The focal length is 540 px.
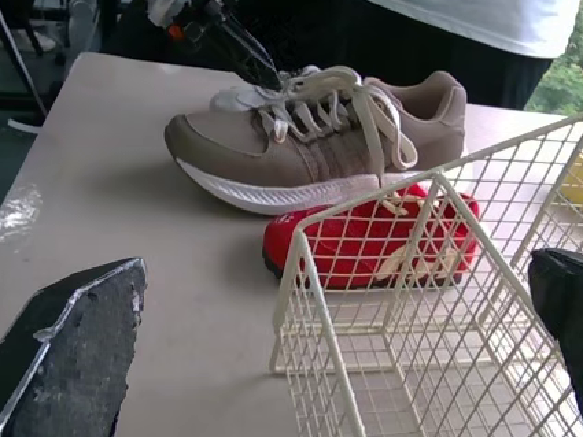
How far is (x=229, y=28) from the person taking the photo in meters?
0.426

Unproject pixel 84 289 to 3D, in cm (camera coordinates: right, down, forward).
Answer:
(-3.0, 1.1, 7.9)

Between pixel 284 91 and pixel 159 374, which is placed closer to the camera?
pixel 159 374

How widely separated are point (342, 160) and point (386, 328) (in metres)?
0.133

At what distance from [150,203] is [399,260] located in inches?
7.63

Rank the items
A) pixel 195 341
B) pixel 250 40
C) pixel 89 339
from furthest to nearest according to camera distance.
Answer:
pixel 250 40, pixel 195 341, pixel 89 339

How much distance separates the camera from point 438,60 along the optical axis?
32.26 inches

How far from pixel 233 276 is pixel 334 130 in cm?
13.6

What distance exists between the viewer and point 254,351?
0.316m

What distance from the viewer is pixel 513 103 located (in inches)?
32.02

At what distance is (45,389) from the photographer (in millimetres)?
65

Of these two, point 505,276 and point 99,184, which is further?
point 99,184

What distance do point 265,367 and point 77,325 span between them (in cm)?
24.5

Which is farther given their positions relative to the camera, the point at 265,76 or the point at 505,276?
the point at 265,76

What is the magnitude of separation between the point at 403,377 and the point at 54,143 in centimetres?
33.7

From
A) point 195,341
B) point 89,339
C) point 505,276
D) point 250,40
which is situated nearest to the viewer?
point 89,339

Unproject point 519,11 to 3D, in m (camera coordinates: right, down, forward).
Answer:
(0.327, -0.297, 0.758)

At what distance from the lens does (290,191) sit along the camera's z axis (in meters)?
0.404

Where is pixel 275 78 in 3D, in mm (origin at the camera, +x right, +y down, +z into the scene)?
(-13, -113, 435)

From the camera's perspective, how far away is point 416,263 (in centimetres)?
34.0

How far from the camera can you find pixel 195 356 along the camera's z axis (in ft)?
1.004

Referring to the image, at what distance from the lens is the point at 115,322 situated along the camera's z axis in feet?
0.289

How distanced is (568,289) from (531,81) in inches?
32.04
